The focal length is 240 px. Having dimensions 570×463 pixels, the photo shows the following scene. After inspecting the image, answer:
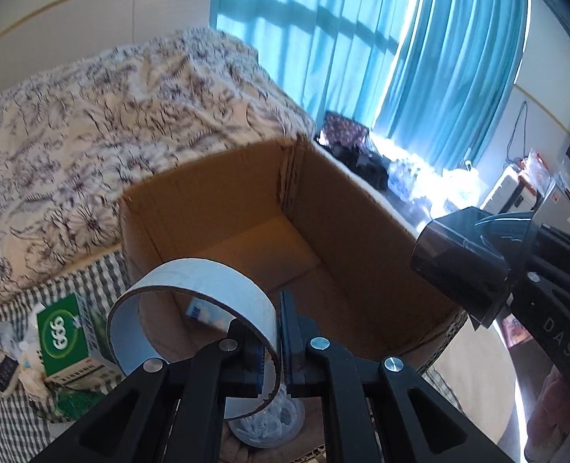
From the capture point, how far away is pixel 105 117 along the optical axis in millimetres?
351

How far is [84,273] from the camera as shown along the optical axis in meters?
0.28

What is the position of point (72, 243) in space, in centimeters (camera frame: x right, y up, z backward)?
(-32.3, -1.7, -26.4)

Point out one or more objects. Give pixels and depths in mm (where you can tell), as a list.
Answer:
- white tape roll (200, 285): 80 mm
- white round lid (268, 422): 159 mm
- small packet (205, 313): 259 mm
- open cardboard box (342, 186): 257 mm
- green-and-white carton (68, 339)

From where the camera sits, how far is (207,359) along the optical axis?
0.216 ft

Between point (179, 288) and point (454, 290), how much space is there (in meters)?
0.10

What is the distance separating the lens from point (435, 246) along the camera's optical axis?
85mm

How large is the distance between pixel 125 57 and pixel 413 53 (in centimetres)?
201.5

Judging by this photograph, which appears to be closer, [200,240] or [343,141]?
[200,240]

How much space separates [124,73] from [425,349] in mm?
675

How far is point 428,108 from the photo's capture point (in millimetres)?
1529

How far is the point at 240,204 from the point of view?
1.032 feet

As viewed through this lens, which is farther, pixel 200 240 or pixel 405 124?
pixel 405 124

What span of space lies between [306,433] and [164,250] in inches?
10.62

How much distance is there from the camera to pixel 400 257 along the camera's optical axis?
22.1 centimetres

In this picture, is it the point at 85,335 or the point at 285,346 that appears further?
the point at 85,335

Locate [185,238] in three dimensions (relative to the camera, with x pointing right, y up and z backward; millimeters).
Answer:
(-128, -8, -294)

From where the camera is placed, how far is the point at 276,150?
0.926 feet
